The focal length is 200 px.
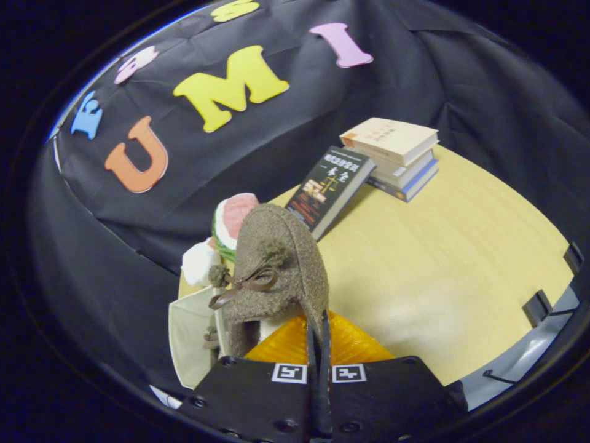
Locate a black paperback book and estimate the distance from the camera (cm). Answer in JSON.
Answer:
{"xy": [330, 187], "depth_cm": 49.1}

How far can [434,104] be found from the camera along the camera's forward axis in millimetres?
623

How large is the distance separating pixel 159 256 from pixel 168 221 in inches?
12.02

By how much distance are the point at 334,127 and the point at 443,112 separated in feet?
1.994

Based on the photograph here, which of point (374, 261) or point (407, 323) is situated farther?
point (374, 261)

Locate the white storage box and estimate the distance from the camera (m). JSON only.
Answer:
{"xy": [188, 335], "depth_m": 0.348}

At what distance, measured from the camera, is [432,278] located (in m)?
0.291

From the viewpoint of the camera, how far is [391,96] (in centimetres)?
60.8

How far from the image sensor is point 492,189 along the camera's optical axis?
30.9cm

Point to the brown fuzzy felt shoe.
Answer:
[275, 271]

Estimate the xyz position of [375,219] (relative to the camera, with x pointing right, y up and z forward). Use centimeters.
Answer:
(19.9, 0.5, 46.6)

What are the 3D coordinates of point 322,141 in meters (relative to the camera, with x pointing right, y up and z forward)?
(0.098, 0.364, 0.725)

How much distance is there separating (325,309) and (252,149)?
2.345 ft

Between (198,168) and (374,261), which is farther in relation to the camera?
(198,168)

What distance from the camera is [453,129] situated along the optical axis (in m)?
0.631

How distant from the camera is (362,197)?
545 millimetres

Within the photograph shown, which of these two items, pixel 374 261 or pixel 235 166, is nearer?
pixel 374 261

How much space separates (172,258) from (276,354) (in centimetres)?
112.0

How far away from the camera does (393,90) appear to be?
58.4 centimetres

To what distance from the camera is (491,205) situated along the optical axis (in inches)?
11.41
